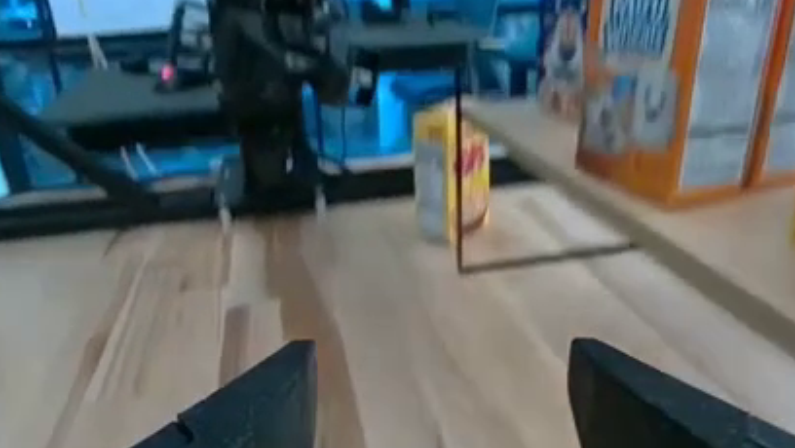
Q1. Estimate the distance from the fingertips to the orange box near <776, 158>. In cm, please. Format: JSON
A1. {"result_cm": 24.4}

